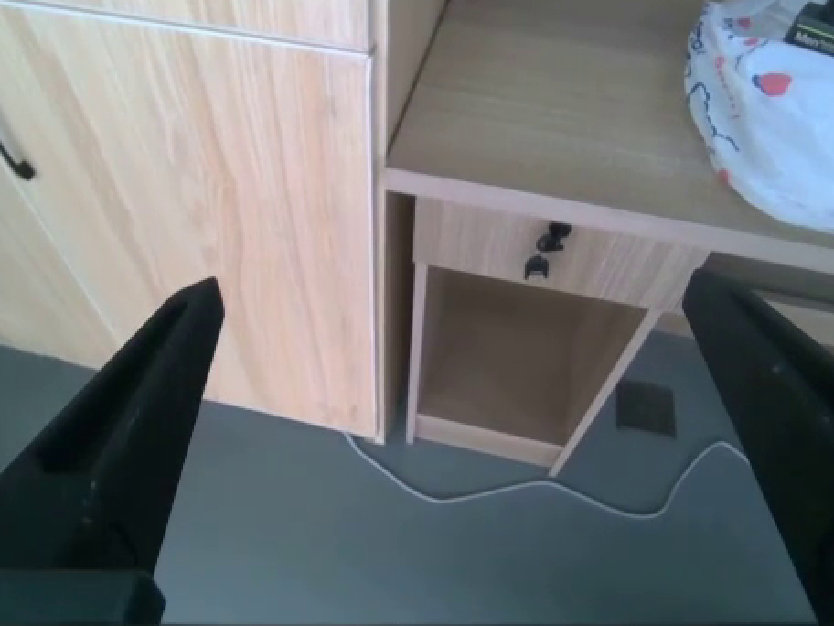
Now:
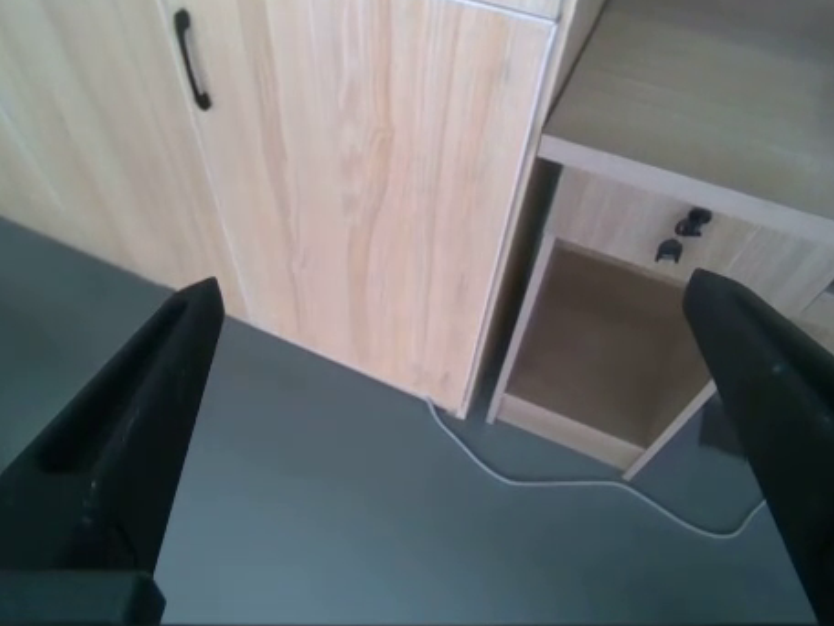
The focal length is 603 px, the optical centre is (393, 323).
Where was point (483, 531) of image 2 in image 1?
[417, 557]
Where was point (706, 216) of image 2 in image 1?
[565, 230]
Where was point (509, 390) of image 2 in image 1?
[421, 411]
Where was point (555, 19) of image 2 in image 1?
[368, 51]
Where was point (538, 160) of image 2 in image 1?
[389, 193]
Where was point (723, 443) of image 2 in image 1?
[639, 423]
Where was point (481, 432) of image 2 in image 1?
[404, 455]
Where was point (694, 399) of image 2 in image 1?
[599, 393]
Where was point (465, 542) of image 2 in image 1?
[400, 573]
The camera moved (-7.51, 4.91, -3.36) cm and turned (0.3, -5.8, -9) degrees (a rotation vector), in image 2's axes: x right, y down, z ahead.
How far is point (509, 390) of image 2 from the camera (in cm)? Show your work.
Match in image 1: (421, 411)
Lens distortion: small
With the camera's turn undone = (421, 411) rotated by (-0.3, 5.8, 9) degrees = (468, 423)
Disparity in x = 468 - 509 = -41 px
Pixels from centre = 468 - 393 = 75 px
Depth = (focal length × move right - pixels from centre × move ahead) / disparity = (603 × (-7.51) - 75 × (-3.36)) / (-41) = (-4528.53 - (-252)) / (-41) = -4276.53 / (-41) = 104.3 cm
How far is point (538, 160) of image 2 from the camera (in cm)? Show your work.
Match in image 1: (389, 193)
Lens distortion: small
With the camera's turn undone = (389, 193) rotated by (-0.3, 5.8, 9) degrees = (470, 201)
Disparity in x = 470 - 538 = -68 px
Pixels from centre = 470 - 393 = 77 px
Depth = (focal length × move right - pixels from centre × move ahead) / disparity = (603 × (-7.51) - 77 × (-3.36)) / (-68) = (-4528.53 - (-258.72)) / (-68) = -4269.81 / (-68) = 62.8 cm
